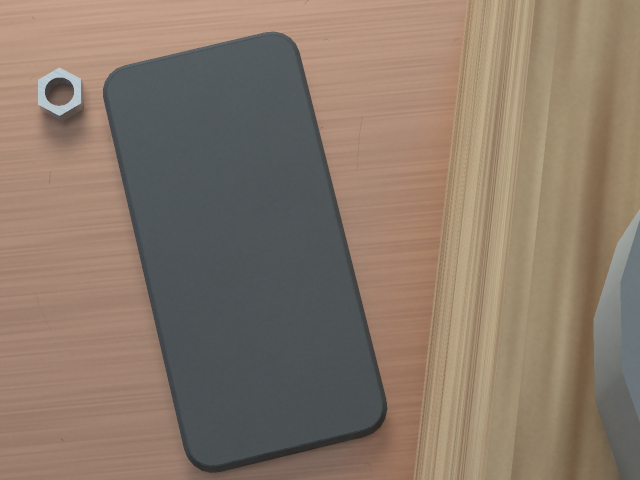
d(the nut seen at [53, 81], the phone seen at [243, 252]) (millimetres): 96
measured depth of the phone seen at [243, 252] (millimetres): 785
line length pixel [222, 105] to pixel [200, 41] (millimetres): 30
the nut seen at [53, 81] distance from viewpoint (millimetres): 801
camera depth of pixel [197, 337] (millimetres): 779
